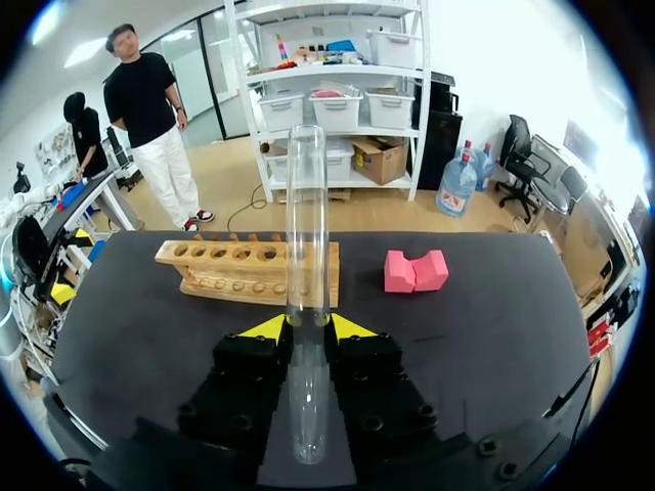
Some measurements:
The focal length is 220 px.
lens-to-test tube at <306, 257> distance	10.0 cm
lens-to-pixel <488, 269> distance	26.9 cm
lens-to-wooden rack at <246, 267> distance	21.8 cm
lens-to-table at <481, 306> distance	23.0 cm
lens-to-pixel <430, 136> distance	131.0 cm
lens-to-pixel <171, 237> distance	38.3 cm
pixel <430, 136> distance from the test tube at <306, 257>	167.3 cm
